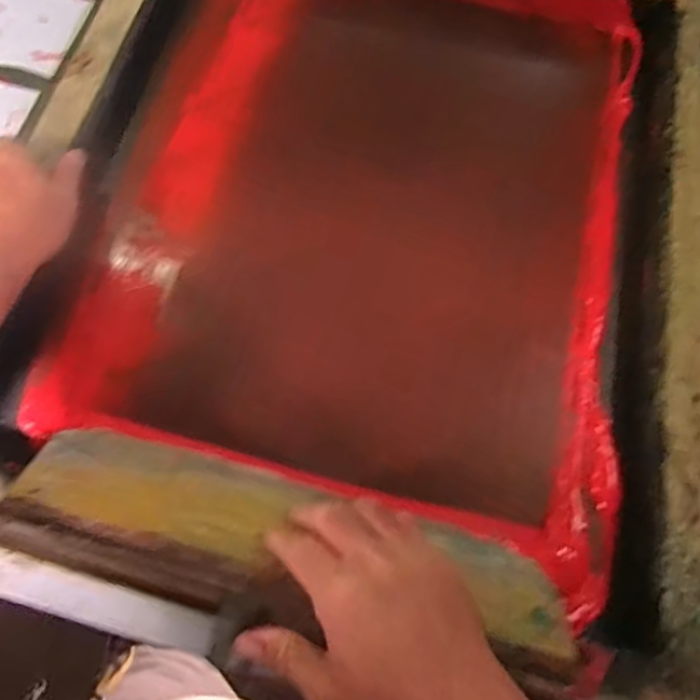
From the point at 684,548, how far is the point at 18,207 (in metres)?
0.57

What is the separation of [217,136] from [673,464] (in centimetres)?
50.0

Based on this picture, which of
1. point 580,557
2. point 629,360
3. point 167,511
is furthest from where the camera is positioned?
point 629,360

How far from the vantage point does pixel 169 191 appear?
0.59 m

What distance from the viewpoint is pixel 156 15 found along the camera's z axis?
65.0 centimetres

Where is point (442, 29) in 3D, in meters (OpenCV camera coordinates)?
(0.105, -0.370, 0.700)

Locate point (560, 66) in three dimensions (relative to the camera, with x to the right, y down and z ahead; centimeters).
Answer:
(23.3, -32.1, 69.8)

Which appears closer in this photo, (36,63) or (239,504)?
(239,504)

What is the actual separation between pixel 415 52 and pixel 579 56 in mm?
182

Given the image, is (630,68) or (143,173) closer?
(143,173)

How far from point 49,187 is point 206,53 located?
0.853 feet

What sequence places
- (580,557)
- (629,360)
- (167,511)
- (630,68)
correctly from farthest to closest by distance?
(630,68), (629,360), (580,557), (167,511)

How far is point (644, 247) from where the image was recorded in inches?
24.62

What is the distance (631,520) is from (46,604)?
18.17 inches

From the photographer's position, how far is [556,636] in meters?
0.45

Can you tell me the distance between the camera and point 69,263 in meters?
0.56

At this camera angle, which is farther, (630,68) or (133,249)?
(630,68)

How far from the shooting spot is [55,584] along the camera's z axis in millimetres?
513

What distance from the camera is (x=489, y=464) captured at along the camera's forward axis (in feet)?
1.78

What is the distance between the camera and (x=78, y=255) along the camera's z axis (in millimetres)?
564

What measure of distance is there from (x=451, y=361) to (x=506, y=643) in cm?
21.5

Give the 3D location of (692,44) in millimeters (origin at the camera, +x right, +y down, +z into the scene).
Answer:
(361, -328, 670)

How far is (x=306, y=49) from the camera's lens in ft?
2.23
